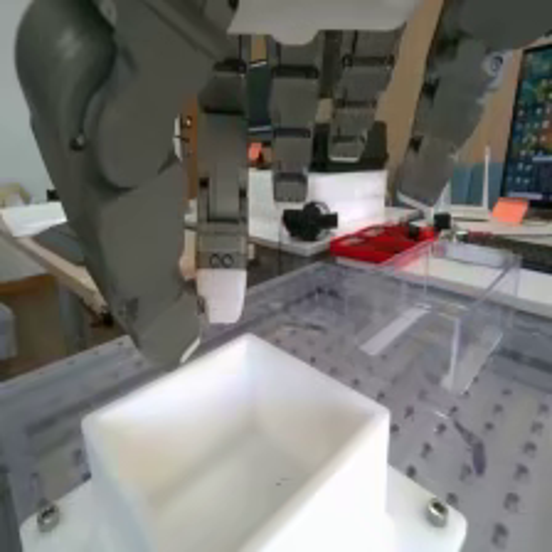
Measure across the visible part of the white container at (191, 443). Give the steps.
Actual size ~ 14.3 cm
Edge pixels: (87, 443), (385, 443)
Size in the image = 385 - 87 = 298 px
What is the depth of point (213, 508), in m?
0.178
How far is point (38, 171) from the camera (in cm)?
282.3
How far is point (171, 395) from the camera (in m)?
0.193
